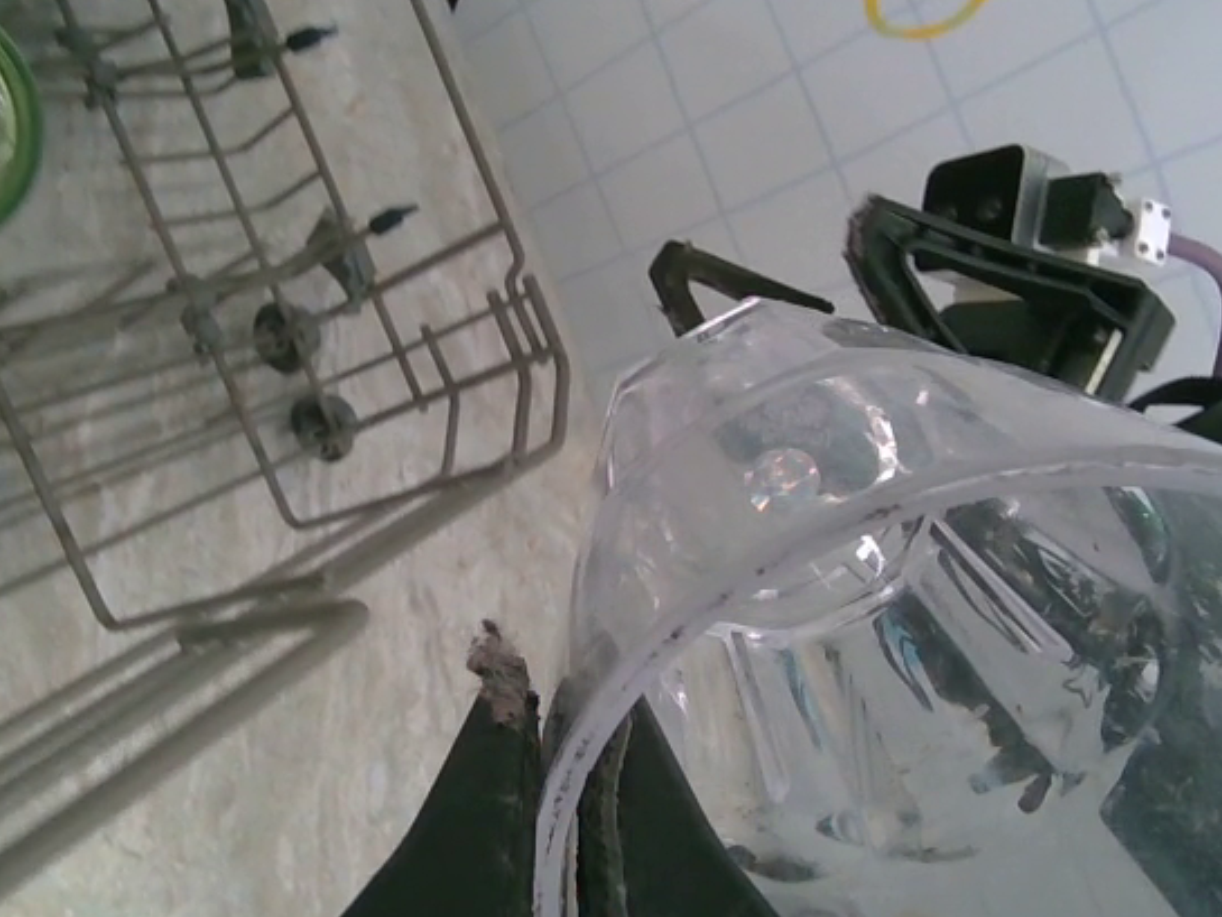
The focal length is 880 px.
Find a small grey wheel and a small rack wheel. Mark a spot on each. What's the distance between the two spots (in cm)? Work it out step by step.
Small grey wheel: pixel (312, 413), depth ≈ 42.9 cm
Small rack wheel: pixel (283, 330), depth ≈ 42.7 cm
Offset across the image ≈ 4.3 cm
Depth offset = 42.9 − 42.7 = 0.2 cm
Total distance = √(offset across the image² + depth offset²) = √(4.3² + 0.2²) = 4.3 cm
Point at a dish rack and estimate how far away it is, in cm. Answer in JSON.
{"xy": [178, 368], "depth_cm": 39.3}
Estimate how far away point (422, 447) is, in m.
0.500
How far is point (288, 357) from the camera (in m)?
0.432
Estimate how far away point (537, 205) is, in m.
0.728
